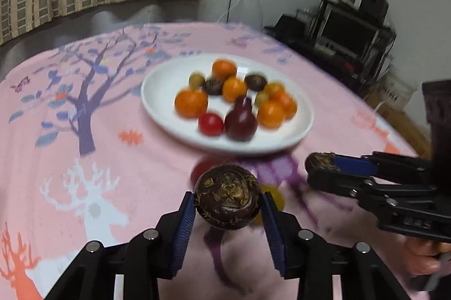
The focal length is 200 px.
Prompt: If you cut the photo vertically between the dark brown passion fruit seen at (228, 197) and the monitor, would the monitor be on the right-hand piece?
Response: Yes

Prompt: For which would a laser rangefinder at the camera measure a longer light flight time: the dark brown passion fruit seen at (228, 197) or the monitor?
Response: The monitor

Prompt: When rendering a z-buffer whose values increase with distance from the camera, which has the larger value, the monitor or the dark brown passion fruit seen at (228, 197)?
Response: The monitor

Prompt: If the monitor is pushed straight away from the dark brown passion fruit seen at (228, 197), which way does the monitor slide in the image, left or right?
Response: Right

